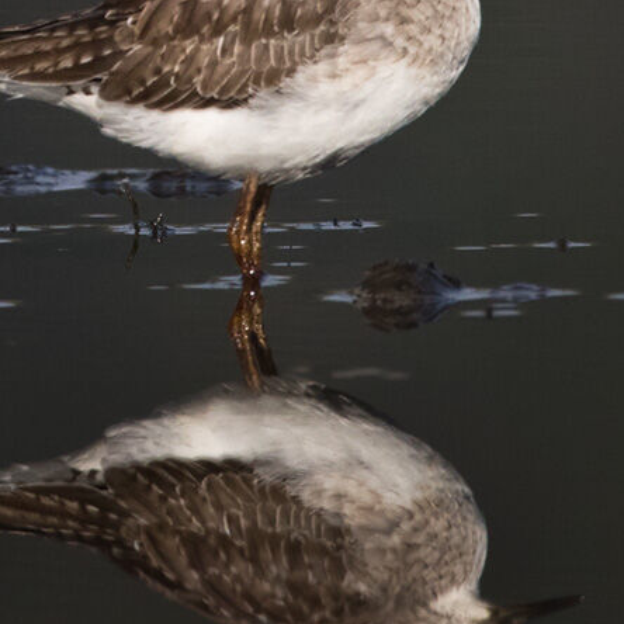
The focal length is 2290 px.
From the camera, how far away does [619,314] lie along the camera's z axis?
968 cm

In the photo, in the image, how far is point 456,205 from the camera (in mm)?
11663

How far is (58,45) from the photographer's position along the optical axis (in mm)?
10698

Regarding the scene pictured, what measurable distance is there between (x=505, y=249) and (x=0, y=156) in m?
3.32

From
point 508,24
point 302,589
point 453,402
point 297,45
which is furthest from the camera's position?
point 508,24

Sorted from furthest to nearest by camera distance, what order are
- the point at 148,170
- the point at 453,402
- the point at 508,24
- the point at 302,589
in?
1. the point at 508,24
2. the point at 148,170
3. the point at 453,402
4. the point at 302,589

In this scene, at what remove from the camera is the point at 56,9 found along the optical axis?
1510cm

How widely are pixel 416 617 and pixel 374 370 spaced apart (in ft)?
6.99

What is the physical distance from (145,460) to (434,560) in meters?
1.21

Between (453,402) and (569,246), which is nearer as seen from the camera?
(453,402)

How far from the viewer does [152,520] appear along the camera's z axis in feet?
24.1

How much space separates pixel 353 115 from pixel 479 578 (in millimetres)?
3630

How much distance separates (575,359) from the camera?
29.5ft

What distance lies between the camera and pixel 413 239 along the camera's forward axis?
11.0 meters

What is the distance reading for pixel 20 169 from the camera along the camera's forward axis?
12.2 metres

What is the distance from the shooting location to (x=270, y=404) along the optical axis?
844cm

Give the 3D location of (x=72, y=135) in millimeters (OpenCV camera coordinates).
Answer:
(-1384, -1019, 13230)

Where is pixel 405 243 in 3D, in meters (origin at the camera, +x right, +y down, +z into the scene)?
(0.45, -0.32, 10.91)

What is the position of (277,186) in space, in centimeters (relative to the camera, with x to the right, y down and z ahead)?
(-18, -67, 1226)

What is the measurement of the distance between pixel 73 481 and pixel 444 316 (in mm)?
2543

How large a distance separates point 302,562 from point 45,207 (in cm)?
496
